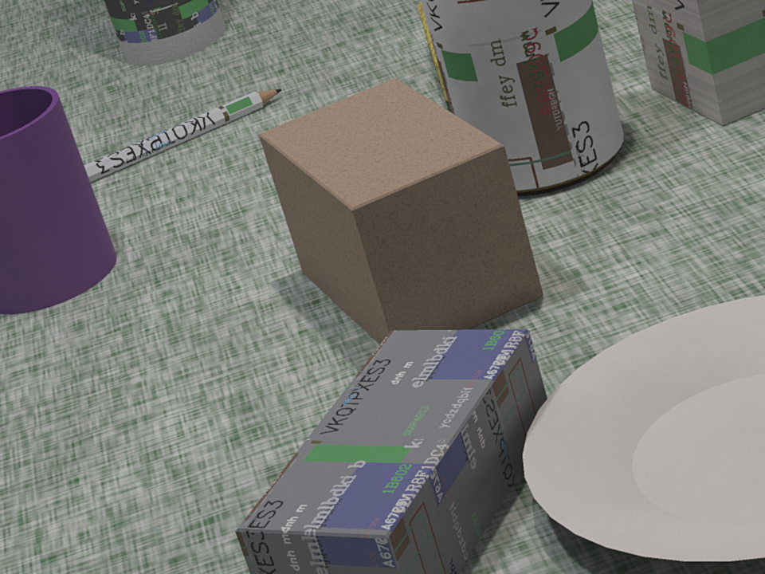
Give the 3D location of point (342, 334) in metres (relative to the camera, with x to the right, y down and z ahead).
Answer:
(-0.017, 0.020, 0.859)

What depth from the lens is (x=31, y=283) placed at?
0.955 metres

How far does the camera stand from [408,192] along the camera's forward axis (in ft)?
2.626

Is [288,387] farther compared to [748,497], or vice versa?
[288,387]

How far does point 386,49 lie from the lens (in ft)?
3.768

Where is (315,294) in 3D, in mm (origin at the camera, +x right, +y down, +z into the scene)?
(-29, 3, 899)

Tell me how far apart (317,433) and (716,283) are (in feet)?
0.633

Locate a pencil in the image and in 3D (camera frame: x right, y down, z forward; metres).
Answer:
(178, 134), at (-0.109, -0.082, 1.099)

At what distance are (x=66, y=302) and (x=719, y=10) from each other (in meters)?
0.328

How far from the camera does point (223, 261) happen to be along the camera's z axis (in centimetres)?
95.5

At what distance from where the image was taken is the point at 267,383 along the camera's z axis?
838 millimetres

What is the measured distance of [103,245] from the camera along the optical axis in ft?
3.198

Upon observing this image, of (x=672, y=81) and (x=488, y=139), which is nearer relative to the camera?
(x=488, y=139)

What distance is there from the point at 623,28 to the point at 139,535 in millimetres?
449

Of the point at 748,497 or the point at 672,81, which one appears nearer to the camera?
the point at 748,497

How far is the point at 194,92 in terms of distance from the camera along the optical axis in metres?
1.169

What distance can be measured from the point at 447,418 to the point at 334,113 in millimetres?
230

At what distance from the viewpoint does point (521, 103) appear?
2.963ft
